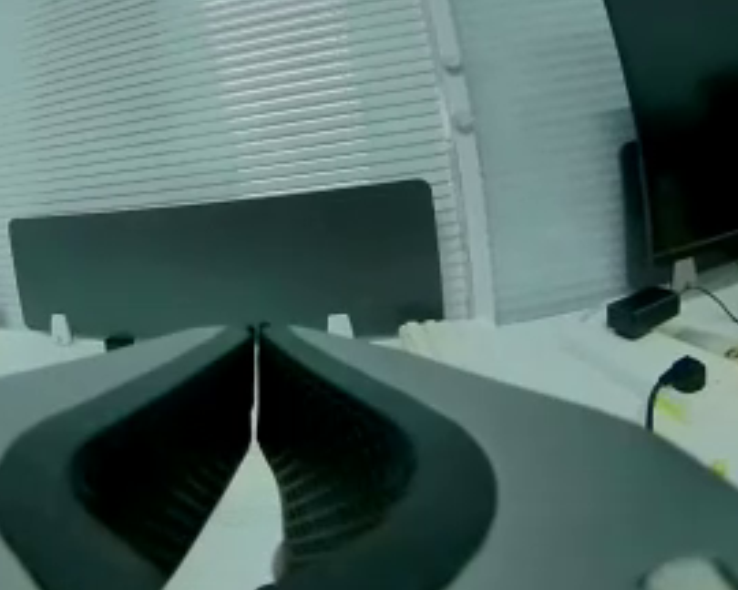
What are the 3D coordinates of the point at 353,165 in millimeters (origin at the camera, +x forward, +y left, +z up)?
(628, 19, 198)

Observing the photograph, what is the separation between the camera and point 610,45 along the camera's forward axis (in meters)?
0.574

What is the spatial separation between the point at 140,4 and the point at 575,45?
0.765m

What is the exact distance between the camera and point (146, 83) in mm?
575

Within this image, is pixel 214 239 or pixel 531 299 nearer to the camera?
pixel 214 239

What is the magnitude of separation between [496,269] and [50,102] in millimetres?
871

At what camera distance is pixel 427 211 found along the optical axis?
61.5 centimetres

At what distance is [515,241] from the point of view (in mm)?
672

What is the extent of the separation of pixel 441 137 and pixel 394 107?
0.283ft

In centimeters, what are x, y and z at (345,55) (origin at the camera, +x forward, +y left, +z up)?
(57.0, 2.3, 36.4)

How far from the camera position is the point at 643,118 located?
472 mm

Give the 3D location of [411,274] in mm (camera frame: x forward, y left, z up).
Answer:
(647, -63, 29)

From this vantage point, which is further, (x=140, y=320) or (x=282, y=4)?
(x=140, y=320)

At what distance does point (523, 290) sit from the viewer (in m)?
0.697

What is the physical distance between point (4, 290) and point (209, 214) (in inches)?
22.10

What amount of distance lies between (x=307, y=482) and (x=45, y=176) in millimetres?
841

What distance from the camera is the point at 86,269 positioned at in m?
0.650

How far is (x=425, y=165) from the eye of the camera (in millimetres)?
630

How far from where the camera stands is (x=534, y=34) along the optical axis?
566 millimetres

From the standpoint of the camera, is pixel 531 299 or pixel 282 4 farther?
pixel 531 299

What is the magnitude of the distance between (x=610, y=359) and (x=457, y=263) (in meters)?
0.261
